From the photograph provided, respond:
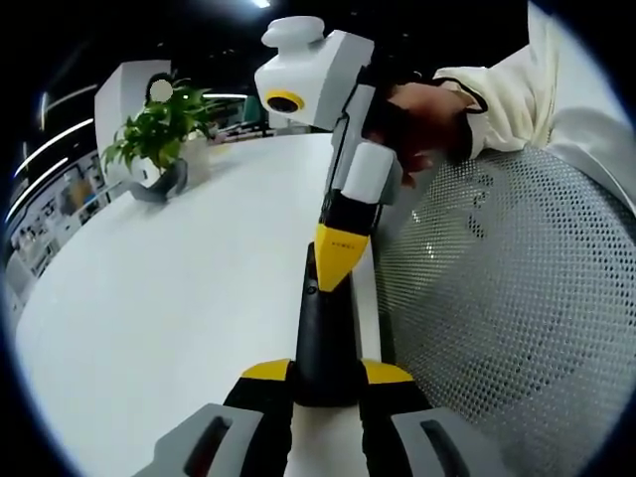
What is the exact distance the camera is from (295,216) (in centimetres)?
27.6

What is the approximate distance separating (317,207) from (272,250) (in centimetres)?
11.1

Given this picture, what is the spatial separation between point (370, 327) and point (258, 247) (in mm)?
146

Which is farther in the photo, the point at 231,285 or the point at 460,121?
the point at 231,285

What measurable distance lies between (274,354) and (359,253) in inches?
3.45

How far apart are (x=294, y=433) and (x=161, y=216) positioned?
16.62 inches

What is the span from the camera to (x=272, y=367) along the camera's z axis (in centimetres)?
9.0

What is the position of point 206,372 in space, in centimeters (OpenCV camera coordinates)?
(-8.5, 8.3, 11.2)

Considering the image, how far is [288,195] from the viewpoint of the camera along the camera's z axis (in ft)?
1.107

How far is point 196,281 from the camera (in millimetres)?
181

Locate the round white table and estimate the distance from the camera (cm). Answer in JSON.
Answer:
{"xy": [169, 298], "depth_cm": 16.2}

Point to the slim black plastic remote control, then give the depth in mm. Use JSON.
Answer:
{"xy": [325, 328], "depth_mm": 118}

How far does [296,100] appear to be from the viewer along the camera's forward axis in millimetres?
114

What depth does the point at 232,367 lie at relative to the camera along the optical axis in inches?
4.63

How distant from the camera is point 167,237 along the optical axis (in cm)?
25.2

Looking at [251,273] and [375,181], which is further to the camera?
[251,273]

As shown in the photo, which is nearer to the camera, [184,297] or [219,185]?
[184,297]

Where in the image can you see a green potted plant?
(159, 134)

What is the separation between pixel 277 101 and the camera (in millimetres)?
116

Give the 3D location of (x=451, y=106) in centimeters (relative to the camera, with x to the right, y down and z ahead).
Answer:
(8.9, -10.6, 10.4)
